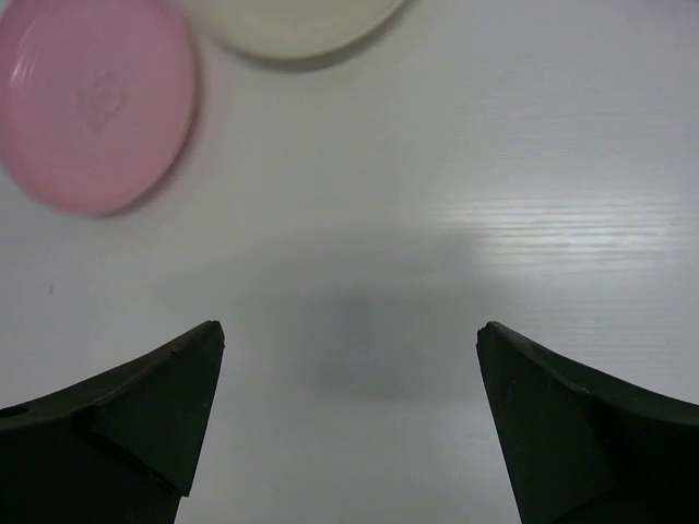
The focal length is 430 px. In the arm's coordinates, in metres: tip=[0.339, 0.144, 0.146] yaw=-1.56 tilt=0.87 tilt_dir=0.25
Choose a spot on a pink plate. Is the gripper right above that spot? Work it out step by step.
Pink plate: pixel (98, 73)
Spot straight below the gripper: (412, 293)
Error right in the picture ≈ -0.258 m
Error up in the picture ≈ 0.180 m
Picture right, in the arm's axes = (cos(yaw), sin(yaw)) = (cos(-1.56), sin(-1.56)) = (0.011, -1.000)
Picture up, in the arm's axes = (-sin(yaw), cos(yaw)) = (1.000, 0.011)
Move = error right × picture right + error up × picture up = -0.258 × (0.011, -1.000) + 0.180 × (1.000, 0.011) = (0.177, 0.260) m
Target = tip + move = (0.339, 0.144) + (0.177, 0.260) = (0.516, 0.404) m
Length of the move = √(0.177² + 0.260²) = 0.315 m
Lined up (within 0.02 m)? 0.315 ≥ 0.02, so no
